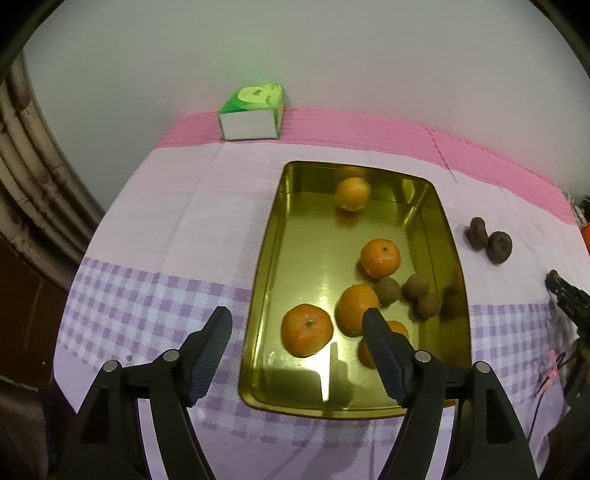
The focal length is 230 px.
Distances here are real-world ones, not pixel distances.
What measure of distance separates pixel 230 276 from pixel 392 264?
0.154m

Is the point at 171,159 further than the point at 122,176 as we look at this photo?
No

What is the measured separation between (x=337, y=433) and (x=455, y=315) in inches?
5.66

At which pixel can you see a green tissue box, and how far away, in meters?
(253, 112), 0.303 meters

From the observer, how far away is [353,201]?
0.238 metres

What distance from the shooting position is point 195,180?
0.967 ft

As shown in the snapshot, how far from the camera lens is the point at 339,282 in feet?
0.697

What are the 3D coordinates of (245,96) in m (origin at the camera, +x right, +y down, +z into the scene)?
(-0.086, -0.263, 0.320)

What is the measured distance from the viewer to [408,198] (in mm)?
254

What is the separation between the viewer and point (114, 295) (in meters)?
0.201

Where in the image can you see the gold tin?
(271, 273)

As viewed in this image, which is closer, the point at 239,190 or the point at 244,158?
the point at 239,190

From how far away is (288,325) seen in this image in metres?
0.164

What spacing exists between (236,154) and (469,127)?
50.8 cm

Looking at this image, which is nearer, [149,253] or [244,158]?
[149,253]

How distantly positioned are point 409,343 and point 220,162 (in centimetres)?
33.3

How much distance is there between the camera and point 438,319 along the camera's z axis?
188mm

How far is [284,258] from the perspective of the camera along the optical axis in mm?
225

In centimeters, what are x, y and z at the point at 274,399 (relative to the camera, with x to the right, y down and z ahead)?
(-1.7, 12.2, 15.7)
